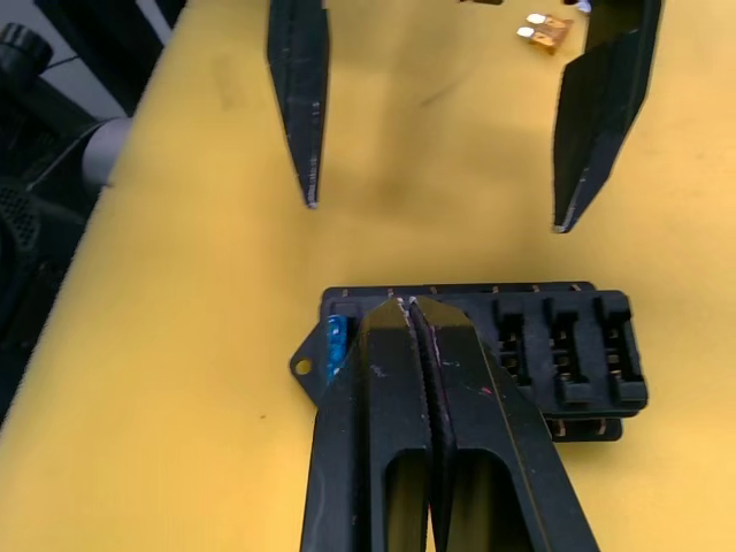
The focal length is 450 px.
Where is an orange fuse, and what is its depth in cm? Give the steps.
Pixel: (543, 31)
Opposite edges: (525, 19), (563, 38)
Size in the image = sqrt((563 - 525)^2 + (38 - 19)^2) = 42 px
Actual size ≈ 1.9 cm
Depth = focal length * actual size / size in the image = 450 * 1.9 / 42 = 20.4 cm
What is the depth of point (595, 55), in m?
0.12
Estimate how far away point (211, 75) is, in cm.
18.9
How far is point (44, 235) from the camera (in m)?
0.28
